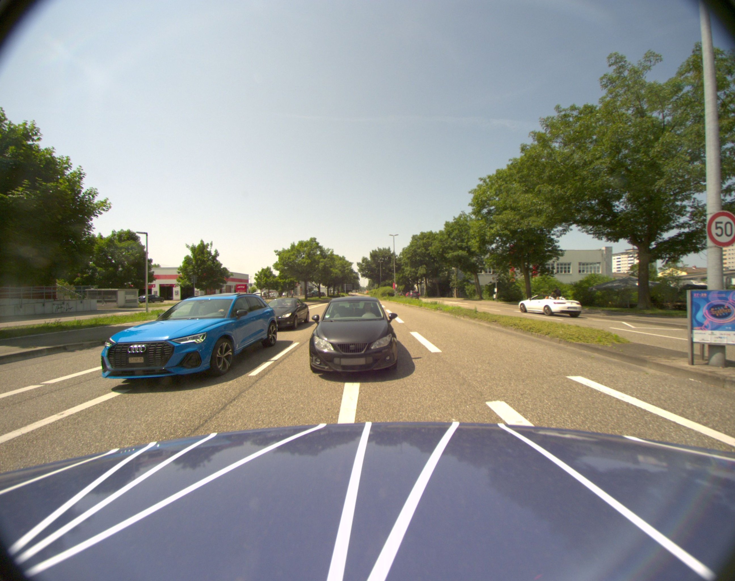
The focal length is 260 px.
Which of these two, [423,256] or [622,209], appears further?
[423,256]

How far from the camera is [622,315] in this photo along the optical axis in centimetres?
1579

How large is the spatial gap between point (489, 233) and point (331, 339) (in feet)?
80.7

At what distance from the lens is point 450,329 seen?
1065 centimetres

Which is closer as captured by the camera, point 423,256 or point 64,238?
point 64,238

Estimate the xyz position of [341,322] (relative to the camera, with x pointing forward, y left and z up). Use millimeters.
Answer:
(6615, 710, -749)

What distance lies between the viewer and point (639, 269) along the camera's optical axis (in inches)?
664

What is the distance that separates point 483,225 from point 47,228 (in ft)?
95.4

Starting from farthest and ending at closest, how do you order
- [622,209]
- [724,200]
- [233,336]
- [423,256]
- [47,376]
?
[423,256] > [622,209] > [724,200] > [47,376] > [233,336]

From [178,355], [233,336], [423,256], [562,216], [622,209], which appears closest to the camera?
[178,355]

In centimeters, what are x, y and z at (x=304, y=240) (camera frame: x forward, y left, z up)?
(4257, 1059, 865)

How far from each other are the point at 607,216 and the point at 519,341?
50.8 ft

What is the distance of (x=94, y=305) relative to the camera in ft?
69.4

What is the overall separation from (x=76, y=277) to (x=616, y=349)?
1967 cm

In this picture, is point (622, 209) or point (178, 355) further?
point (622, 209)

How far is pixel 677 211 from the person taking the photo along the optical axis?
14.2 m

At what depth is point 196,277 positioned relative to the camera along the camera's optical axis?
3120cm

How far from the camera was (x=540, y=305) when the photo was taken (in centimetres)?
1657

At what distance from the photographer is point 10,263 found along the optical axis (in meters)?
9.31

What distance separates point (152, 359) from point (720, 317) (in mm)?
23080

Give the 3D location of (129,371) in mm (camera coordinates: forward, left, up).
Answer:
(4044, 3750, -1221)

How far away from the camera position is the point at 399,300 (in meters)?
33.1

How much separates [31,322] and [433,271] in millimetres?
59192
